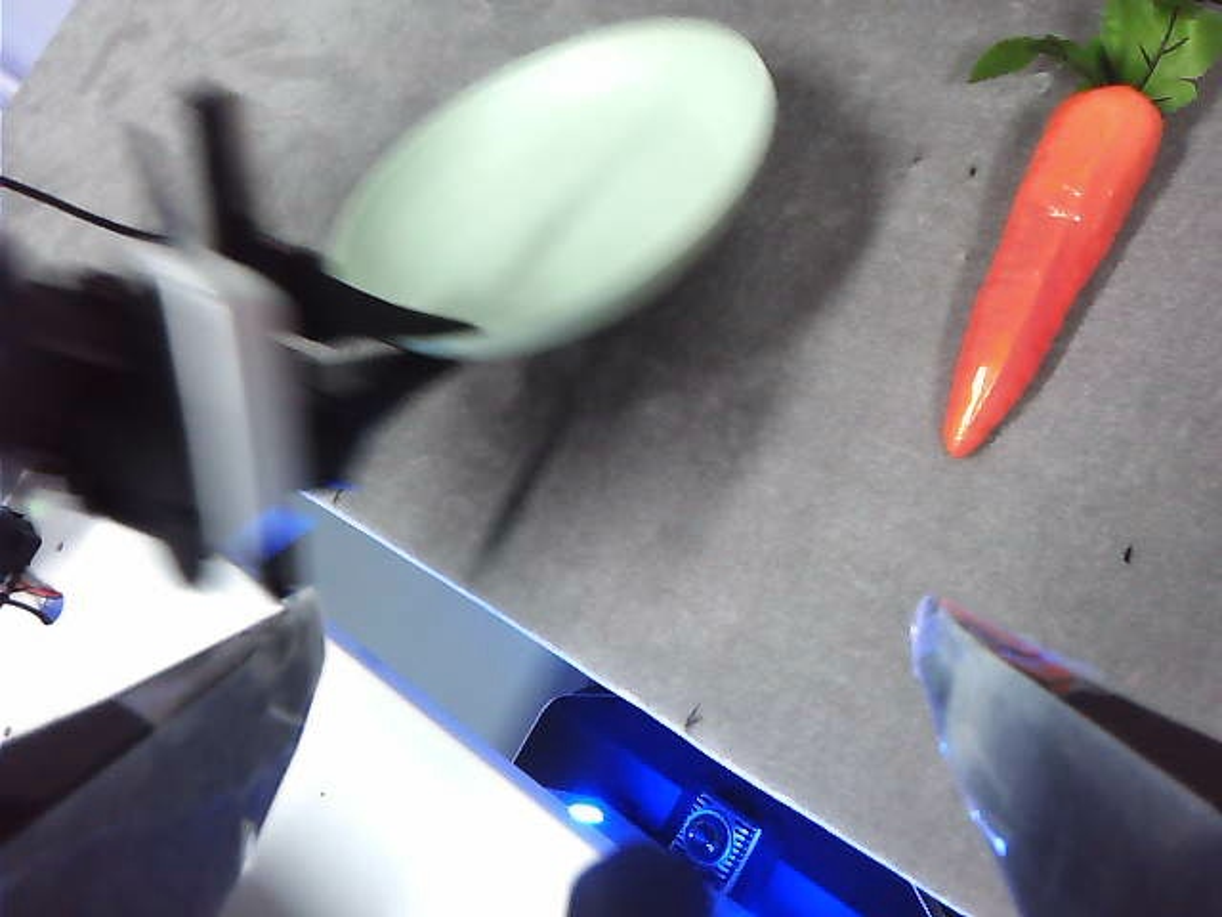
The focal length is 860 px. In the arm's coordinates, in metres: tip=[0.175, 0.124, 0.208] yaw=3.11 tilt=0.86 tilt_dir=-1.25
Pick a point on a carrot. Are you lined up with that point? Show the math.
Carrot: at (1041, 266)
Spot straight below the gripper: (830, 747)
Gap right in the image ≈ 0.093 m
Gap up in the image ≈ 0.153 m
Image right, in the arm's axes = (cos(yaw), sin(yaw)) = (cos(3.11), sin(3.11)) = (-1.000, 0.032)
Image up, in the arm's axes = (-sin(yaw), cos(yaw)) = (-0.032, -1.000)
Move = gap right * image right + gap up * image up = 0.093 * (-1.000, 0.032) + 0.153 * (-0.032, -1.000) = (-0.098, -0.150) m
Goal = tip + move = (0.175, 0.124) + (-0.098, -0.150) = (0.077, -0.026) m
Length of the move = sqrt((-0.098)^2 + (-0.150)^2) = 0.179 m
Lined up (within 0.02 m)? 0.179 >= 0.02, so no
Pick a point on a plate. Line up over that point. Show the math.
Plate: at (556, 184)
Spot straight below the gripper: (830, 747)
Gap right in the image ≈ -0.098 m
Gap up in the image ≈ 0.251 m
Image right, in the arm's axes = (cos(yaw), sin(yaw)) = (cos(3.11), sin(3.11)) = (-1.000, 0.032)
Image up, in the arm's axes = (-sin(yaw), cos(yaw)) = (-0.032, -1.000)
Move = gap right * image right + gap up * image up = -0.098 * (-1.000, 0.032) + 0.251 * (-0.032, -1.000) = (0.090, -0.254) m
Goal = tip + move = (0.175, 0.124) + (0.090, -0.254) = (0.265, -0.130) m
Length of the move = sqrt(0.090^2 + (-0.254)^2) = 0.269 m
Already lined up (within 0.02 m)? 0.269 >= 0.02, so no
